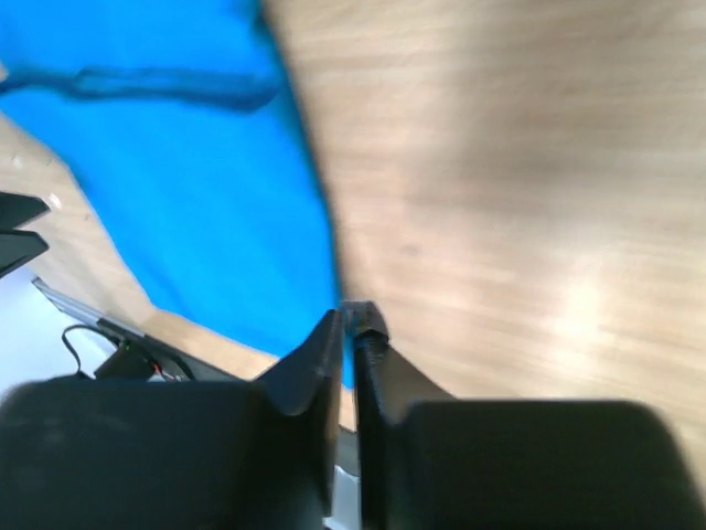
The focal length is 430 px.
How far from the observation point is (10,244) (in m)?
0.259

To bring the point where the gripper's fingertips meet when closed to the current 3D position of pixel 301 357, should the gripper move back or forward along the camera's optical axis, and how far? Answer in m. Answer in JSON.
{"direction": "back", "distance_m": 0.052}

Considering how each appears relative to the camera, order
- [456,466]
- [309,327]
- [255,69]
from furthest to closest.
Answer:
[309,327] → [255,69] → [456,466]

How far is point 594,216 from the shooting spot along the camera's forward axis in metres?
0.135

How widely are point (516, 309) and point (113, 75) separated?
211 mm

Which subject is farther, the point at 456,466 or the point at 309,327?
the point at 309,327

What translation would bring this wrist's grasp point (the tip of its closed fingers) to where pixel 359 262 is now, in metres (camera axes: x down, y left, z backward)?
(-0.019, -0.005, -0.066)

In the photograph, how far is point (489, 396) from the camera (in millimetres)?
239

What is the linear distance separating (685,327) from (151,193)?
0.861 ft

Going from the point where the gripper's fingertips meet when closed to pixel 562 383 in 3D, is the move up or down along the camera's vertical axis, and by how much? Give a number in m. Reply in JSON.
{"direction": "down", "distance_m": 0.037}

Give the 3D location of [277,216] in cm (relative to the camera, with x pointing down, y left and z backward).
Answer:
(-2.3, 3.7, -20.6)

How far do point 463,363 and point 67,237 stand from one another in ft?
1.432

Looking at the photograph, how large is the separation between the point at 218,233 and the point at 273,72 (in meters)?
0.113

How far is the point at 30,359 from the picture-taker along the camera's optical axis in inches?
30.59

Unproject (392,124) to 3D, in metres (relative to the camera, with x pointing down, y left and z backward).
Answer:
(-0.049, -0.013, -0.150)

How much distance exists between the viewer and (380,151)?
161 mm

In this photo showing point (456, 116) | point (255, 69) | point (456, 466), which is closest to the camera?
point (456, 466)

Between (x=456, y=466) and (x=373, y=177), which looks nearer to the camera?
(x=456, y=466)

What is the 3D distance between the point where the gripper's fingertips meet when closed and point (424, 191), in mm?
56

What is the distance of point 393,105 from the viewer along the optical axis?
145mm

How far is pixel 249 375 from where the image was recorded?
1.485 ft

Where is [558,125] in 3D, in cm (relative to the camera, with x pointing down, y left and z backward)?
(-3.9, -5.8, -12.2)

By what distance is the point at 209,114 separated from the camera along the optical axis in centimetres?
17.8

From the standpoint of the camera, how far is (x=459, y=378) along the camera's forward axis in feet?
0.790

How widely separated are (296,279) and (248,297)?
59 mm

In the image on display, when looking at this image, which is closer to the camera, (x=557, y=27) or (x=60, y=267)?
(x=557, y=27)

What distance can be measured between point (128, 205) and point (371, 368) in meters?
0.249
